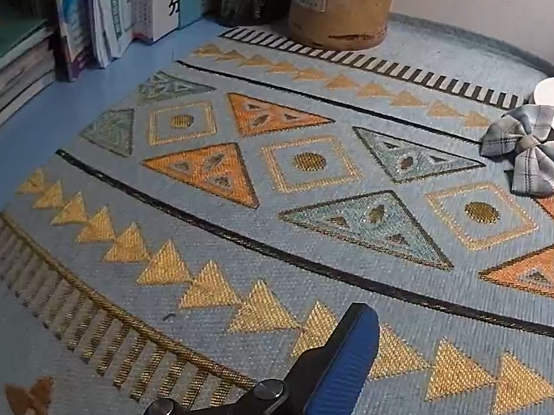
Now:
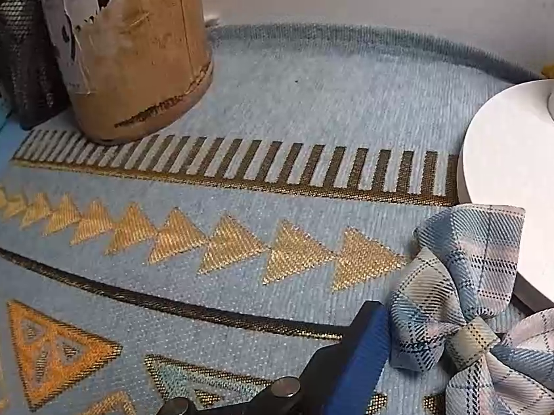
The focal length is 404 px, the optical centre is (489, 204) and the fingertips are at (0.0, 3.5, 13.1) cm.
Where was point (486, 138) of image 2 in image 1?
[546, 91]
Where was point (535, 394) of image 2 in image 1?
out of view
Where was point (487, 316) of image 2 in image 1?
[536, 137]
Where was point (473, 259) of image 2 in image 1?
[531, 122]
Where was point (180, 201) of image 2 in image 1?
[375, 80]
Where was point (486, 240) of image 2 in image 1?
[537, 117]
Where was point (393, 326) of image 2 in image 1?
[492, 134]
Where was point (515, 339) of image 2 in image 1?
[548, 145]
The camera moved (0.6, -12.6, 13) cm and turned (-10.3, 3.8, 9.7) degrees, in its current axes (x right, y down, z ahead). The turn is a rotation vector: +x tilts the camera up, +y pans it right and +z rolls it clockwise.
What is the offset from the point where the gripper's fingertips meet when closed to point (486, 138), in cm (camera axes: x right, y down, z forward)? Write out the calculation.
Match in image 1: (546, 91)
Lens distortion: small
With the camera's turn undone = (546, 91) rotated by (10.3, -3.8, -9.7) degrees = (495, 2)
Disparity in y = 2 - 138 = -136 px
Pixels from centre = 2 - 204 = -202 px
Depth = (focal length * move down - pixels from centre * move ahead) / disparity = (404 * (-12.6) - (-202) * 13) / (-136) = (-5090.4 - (-2626)) / (-136) = -2464.4 / (-136) = 18.1 cm
Right of the camera = (x - centre x) * depth / focal length = (486 - 489) * 18.1 / 404 = -0.1 cm
Down from the camera = (y - centre y) * depth / focal length = (138 - 204) * 18.1 / 404 = -3.0 cm
From the fingertips = (right, down, depth) - fingertips = (-0.1, -3.0, 18.1) - (0.0, 3.5, 13.1) = (-0.1, -6.5, 5.0) cm
Between the fingers? no
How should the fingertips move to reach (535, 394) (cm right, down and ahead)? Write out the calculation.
Match in image 1: out of view, so can't triangulate
Estimated depth: about 11.1 cm
Right of the camera: about 1.4 cm
Down from the camera: about 5.7 cm
From the fingertips = (right, down, depth) - fingertips = (1.4, 5.7, 11.1) - (0.0, 3.5, 13.1) = (1.4, 2.2, -2.0) cm
Between the fingers? maybe
